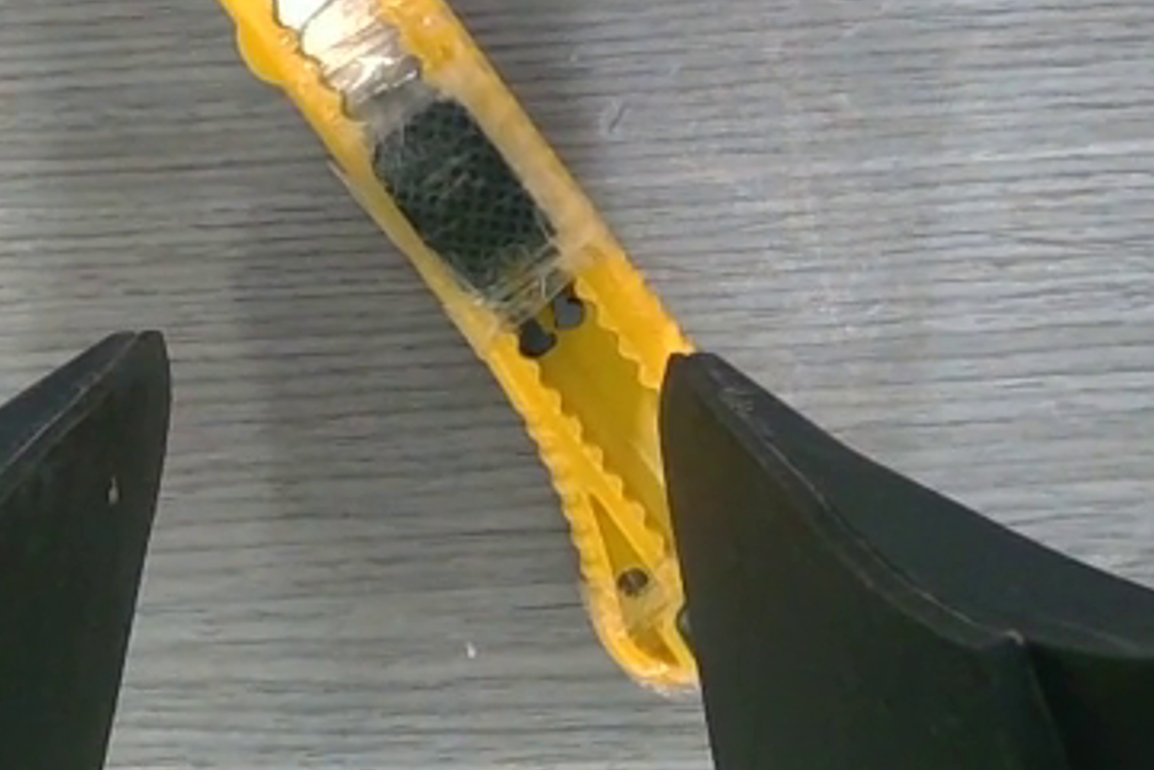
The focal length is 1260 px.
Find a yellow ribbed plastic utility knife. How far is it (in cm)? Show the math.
Position in the image: (344, 27)
Edges: (367, 204), (520, 110)
Size in the image = sqrt((520 - 367)**2 + (204 - 110)**2) = 180 px
Real size ~ 2.2 cm
Depth = focal length * real size / size in the image = 1260 * 2.2 / 180 = 15.4 cm
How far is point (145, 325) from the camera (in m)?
0.171
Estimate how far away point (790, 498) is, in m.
0.099
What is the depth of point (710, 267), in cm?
16.9
